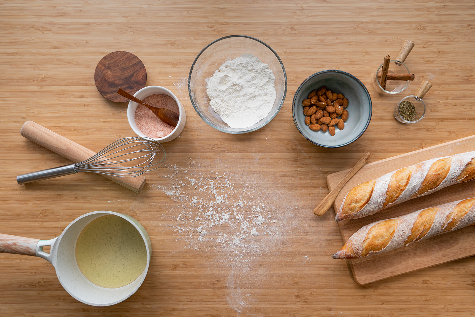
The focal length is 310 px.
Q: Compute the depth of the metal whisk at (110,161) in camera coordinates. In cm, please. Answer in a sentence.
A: That's 58.2 centimetres.
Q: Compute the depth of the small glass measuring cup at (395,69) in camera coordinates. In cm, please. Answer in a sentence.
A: That's 59.3 centimetres.
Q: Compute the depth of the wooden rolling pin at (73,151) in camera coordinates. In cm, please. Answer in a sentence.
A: That's 56.5 centimetres.
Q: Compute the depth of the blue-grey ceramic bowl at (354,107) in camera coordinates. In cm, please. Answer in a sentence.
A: That's 56.5 centimetres.
